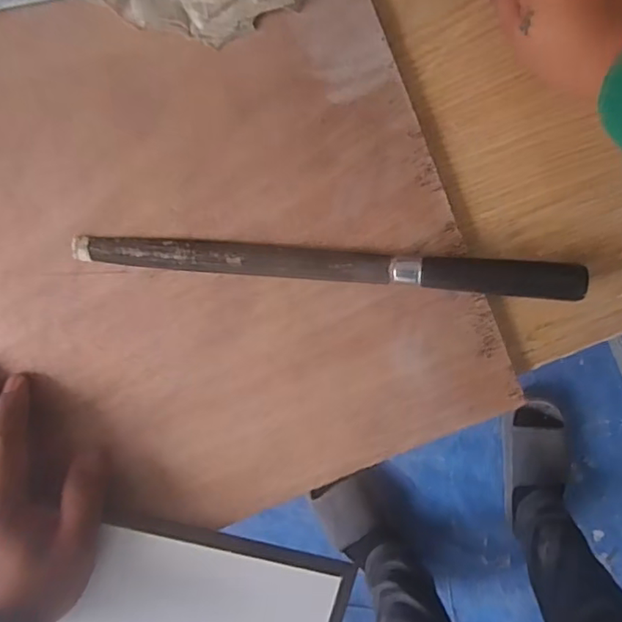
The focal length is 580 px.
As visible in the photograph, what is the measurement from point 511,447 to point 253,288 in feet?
2.39

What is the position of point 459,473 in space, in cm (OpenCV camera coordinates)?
(28.2, 30.3, 103.6)

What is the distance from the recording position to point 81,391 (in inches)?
16.78

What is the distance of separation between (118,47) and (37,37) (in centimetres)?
5.0

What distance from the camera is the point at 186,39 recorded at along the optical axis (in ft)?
1.27

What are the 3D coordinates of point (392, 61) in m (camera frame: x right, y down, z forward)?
(0.057, -0.160, 0.377)

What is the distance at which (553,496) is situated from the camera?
0.95 metres

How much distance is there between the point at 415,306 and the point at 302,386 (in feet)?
0.31

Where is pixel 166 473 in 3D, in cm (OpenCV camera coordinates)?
(-9.1, 11.1, 42.3)

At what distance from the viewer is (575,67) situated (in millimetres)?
300

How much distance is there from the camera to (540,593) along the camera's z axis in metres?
0.82

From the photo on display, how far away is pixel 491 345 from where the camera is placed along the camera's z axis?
0.39 m

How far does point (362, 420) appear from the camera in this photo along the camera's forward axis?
40.3 centimetres

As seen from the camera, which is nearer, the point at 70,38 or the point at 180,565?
the point at 70,38

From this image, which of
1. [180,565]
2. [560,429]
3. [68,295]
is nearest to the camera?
[68,295]

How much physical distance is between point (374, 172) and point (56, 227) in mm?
204

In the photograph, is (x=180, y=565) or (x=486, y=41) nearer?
(x=486, y=41)

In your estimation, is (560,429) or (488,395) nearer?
(488,395)

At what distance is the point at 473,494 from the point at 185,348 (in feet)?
2.61

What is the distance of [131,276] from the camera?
1.355 ft

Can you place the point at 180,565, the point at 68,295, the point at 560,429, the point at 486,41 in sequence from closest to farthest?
the point at 486,41 < the point at 68,295 < the point at 180,565 < the point at 560,429

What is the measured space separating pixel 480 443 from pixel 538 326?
2.275 ft

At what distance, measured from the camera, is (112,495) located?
1.379 ft
